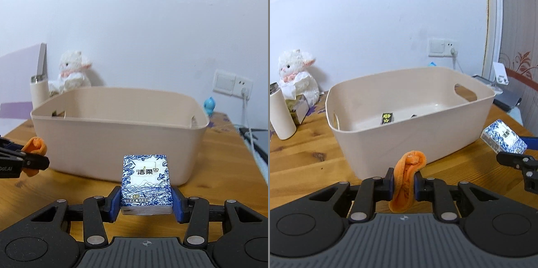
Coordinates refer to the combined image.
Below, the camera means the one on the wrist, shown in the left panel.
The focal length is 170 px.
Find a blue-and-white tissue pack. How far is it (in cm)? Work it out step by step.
Location: (145, 180)
Opposite edges: (121, 185), (170, 184)
Apparent span = sqrt((170 - 121)^2 + (185 - 184)^2) = 49 px
Actual span: about 4.1 cm
Distance from the camera = focal length * actual span / apparent span = 170 * 4.1 / 49 = 14.2 cm
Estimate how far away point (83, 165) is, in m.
0.261
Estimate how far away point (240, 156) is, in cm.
39.1
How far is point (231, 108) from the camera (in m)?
0.664
